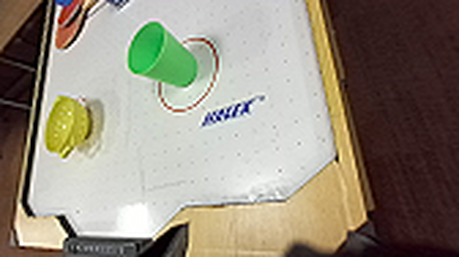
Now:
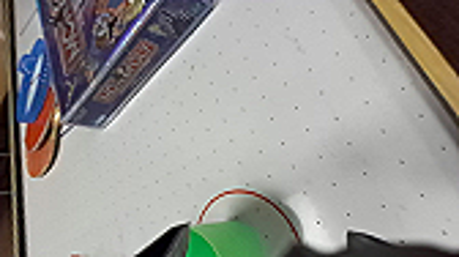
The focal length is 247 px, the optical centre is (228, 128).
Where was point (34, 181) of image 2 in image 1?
[58, 52]
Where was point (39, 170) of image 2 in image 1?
[64, 42]
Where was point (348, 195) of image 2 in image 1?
[248, 32]
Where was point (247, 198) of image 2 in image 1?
[197, 42]
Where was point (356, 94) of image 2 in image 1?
out of view
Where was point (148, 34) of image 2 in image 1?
out of view
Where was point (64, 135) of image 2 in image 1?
[89, 17]
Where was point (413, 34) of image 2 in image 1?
out of view
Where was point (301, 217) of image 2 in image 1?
[222, 48]
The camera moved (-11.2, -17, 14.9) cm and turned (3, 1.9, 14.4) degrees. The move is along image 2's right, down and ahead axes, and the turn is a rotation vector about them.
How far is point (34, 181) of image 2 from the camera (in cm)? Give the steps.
Match in image 1: (58, 52)
Lens distortion: small
With the camera's turn undone = (58, 52) rotated by (-3, -1.9, -14.4) degrees = (35, 110)
Parallax in y = 110 - 181 = -71 px
Pixels from centre = 110 - 128 = -18 px
Depth = (focal length * move down - pixels from centre * move ahead) / parallax = (247 * (-17) - (-18) * 14.9) / (-71) = (-4199 - (-268.2)) / (-71) = -3930.8 / (-71) = 55.4 cm
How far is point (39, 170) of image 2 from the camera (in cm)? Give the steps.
Match in image 1: (64, 42)
Lens distortion: small
With the camera's turn undone = (64, 42) rotated by (-3, -1.9, -14.4) degrees = (39, 99)
Parallax in y = 99 - 170 = -71 px
Pixels from centre = 99 - 128 = -29 px
Depth = (focal length * move down - pixels from centre * move ahead) / parallax = (247 * (-17) - (-29) * 14.9) / (-71) = (-4199 - (-432.1)) / (-71) = -3766.9 / (-71) = 53.1 cm
